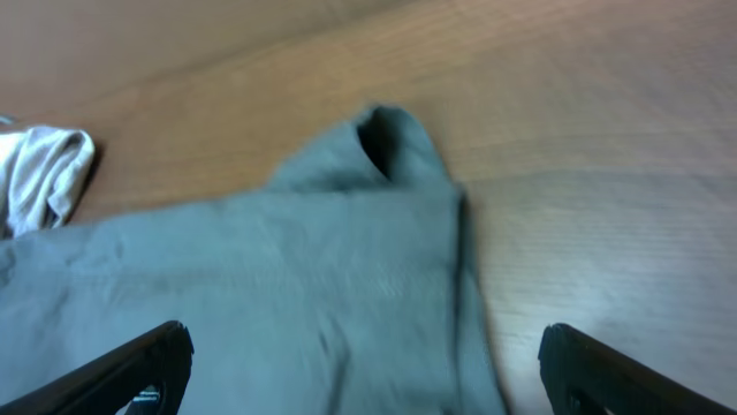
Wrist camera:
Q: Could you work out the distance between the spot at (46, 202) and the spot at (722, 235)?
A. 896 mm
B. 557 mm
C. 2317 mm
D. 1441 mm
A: B.
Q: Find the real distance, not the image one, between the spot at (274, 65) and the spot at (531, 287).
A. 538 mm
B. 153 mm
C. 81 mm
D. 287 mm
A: D.
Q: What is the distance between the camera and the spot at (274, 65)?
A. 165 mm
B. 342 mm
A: B.
